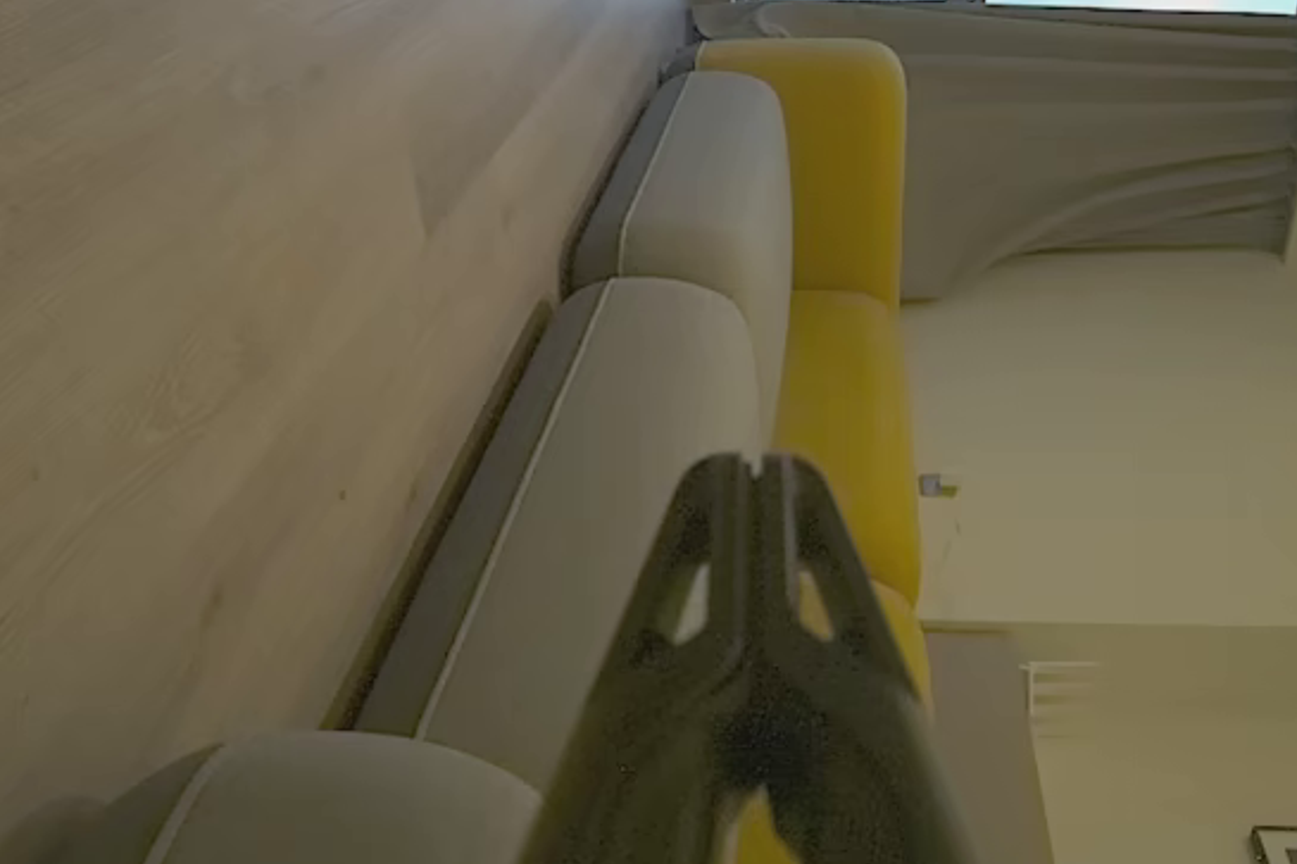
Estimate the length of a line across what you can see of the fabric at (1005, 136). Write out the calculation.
Real span ≈ 82.8 cm
Opposite edges: (1002, 259), (1010, 11)
Span in pixels = √((1010 - 1002)² + (259 - 11)²) = 248 px
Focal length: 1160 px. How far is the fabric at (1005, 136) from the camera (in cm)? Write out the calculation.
Depth = focal length × real span / span in pixels = 1160 × 82.8 / 248 = 387.3 cm
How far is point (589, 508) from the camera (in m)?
1.375
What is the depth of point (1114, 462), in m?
3.095
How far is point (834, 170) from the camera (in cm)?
316.5
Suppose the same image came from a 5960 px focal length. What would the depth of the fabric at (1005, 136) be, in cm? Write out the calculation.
Depth = focal length × real span / span in pixels = 5960 × 82.8 / 248 = 1989.9 cm
